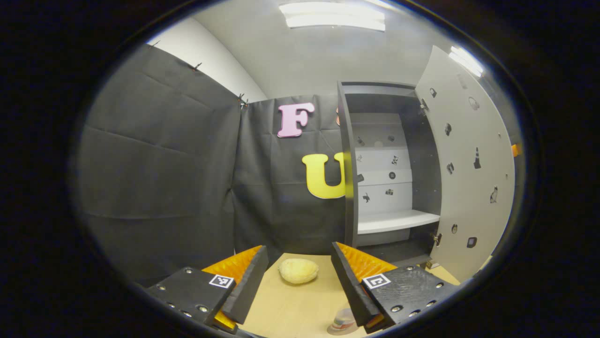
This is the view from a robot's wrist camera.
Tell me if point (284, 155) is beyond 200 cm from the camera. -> no
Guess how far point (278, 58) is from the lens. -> The depth is 162.4 cm.
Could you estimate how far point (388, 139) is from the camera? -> I'd estimate 72.4 cm.
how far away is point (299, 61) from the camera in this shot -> Somewhere near 168.5 cm.
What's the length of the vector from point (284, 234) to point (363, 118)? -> It comes to 98.7 cm.
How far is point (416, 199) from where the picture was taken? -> Point (416, 199) sits about 58.4 cm away.
